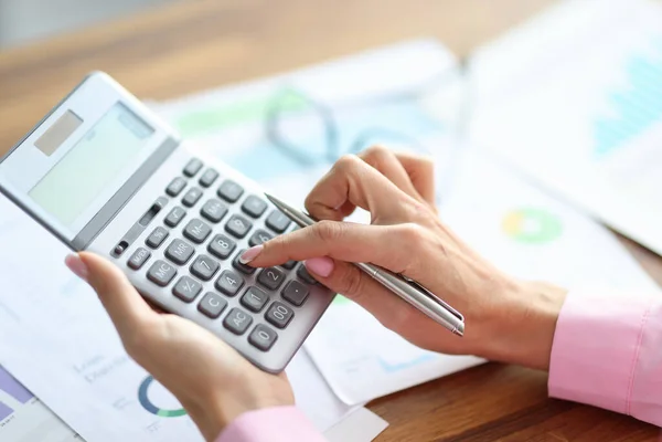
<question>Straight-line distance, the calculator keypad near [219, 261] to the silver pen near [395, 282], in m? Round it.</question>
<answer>Approximately 0.09 m.</answer>
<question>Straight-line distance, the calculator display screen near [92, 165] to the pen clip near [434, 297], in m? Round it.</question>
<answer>Approximately 0.19 m.</answer>
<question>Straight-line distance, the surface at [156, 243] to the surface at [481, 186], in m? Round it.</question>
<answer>Approximately 0.26 m.</answer>
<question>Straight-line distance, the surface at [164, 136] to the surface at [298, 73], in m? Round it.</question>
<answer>Approximately 0.22 m.</answer>
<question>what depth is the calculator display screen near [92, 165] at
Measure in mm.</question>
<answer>Its depth is about 620 mm.</answer>
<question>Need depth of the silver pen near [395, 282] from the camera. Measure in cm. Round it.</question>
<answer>The silver pen near [395, 282] sits about 61 cm away.</answer>
